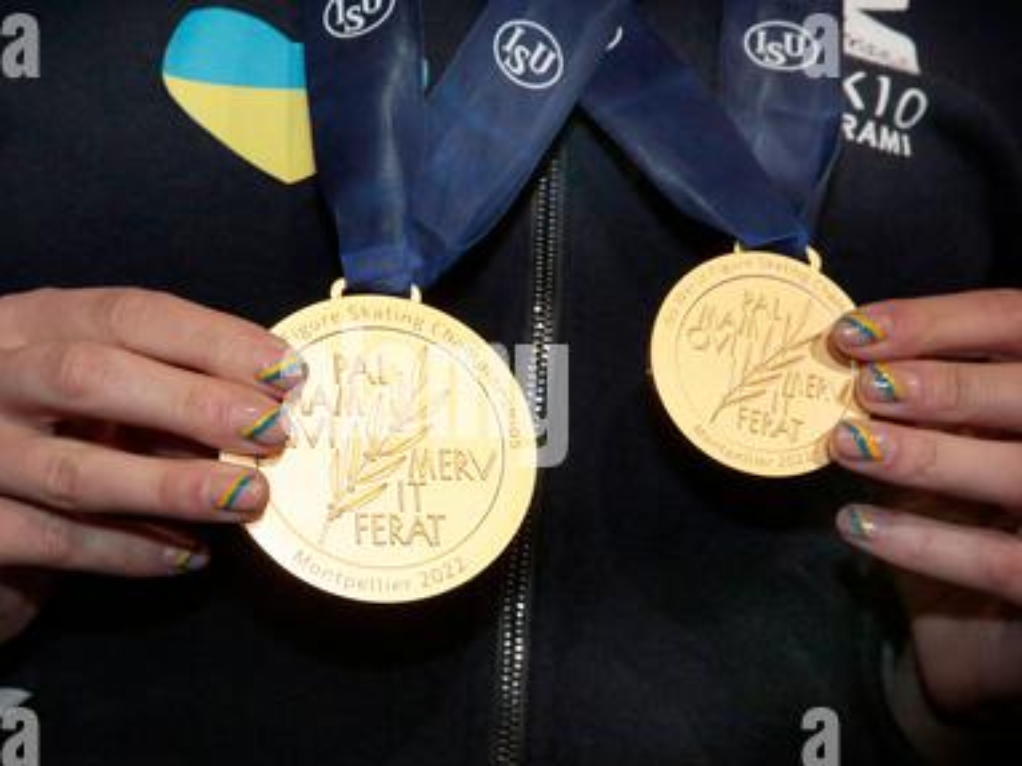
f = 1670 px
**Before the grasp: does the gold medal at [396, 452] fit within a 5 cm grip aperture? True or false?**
False.

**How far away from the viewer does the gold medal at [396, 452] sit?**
45.8 cm.

